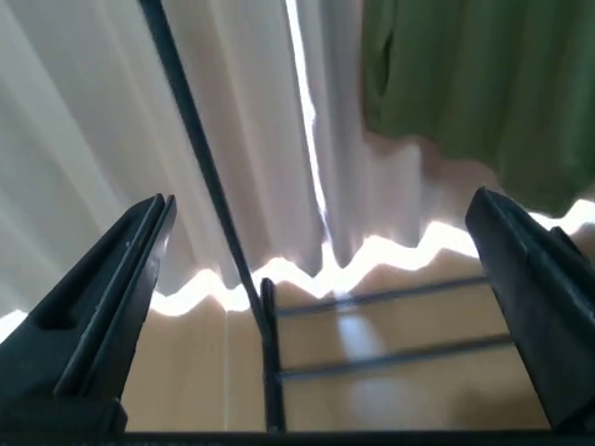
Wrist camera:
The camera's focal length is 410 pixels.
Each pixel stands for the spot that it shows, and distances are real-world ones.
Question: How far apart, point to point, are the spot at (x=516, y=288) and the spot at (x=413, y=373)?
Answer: 0.773 metres

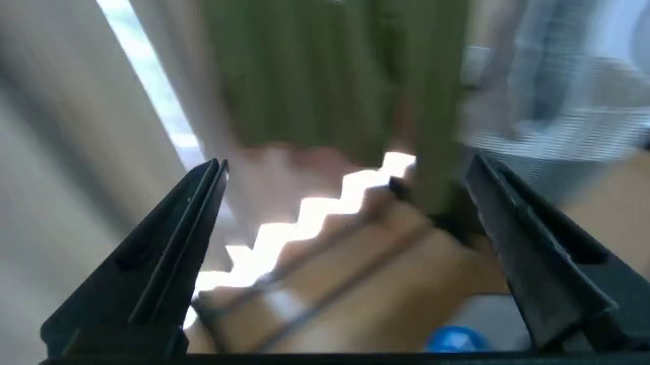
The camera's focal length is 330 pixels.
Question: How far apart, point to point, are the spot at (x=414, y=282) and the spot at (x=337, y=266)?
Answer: 0.219 metres

